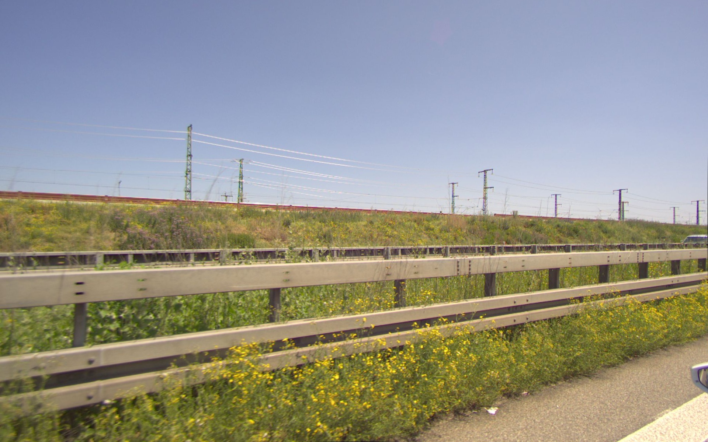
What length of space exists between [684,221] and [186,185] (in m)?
96.3

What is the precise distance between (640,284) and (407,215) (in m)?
31.7

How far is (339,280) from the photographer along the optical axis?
10.3ft

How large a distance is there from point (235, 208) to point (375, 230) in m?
12.2

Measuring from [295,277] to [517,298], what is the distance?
2.57m

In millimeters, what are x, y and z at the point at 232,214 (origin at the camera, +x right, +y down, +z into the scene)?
(-10322, -732, 30113)

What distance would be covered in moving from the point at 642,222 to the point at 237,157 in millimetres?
73436

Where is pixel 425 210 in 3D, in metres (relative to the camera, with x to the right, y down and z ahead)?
(7.96, -1.50, 42.03)

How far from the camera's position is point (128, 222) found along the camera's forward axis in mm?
23066

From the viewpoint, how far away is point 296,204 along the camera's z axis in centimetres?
3605

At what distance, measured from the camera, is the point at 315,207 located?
37218 millimetres

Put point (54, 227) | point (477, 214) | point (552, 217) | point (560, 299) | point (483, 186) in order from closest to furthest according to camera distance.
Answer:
point (560, 299), point (54, 227), point (477, 214), point (552, 217), point (483, 186)

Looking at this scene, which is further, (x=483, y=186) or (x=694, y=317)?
(x=483, y=186)

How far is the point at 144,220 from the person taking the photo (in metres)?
24.0

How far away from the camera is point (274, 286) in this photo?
2.83 meters

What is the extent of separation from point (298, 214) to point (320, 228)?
14.3 feet

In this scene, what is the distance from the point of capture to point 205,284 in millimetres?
2594

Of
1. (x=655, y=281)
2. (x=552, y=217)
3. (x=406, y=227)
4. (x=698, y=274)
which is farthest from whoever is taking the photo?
(x=552, y=217)

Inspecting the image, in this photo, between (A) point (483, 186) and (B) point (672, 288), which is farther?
(A) point (483, 186)

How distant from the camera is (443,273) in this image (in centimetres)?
378

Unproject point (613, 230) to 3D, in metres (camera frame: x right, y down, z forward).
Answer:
(37.41, 0.96, 53.00)

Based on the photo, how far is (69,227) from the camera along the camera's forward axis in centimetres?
2110

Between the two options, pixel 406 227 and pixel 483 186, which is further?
pixel 483 186
